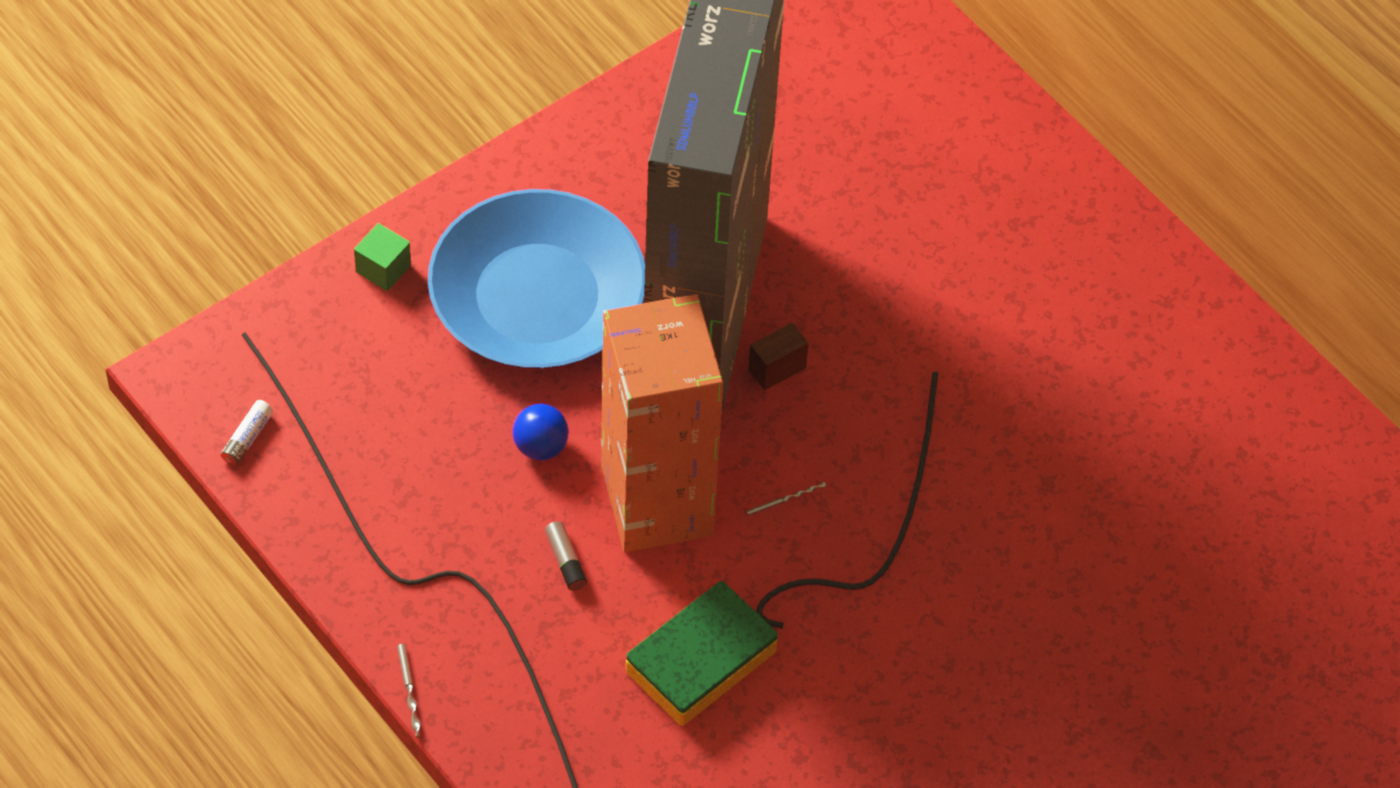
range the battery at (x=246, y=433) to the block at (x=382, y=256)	0.6 feet
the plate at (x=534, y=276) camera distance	8.7 feet
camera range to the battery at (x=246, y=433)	8.4 feet
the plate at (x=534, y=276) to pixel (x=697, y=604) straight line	1.0 feet
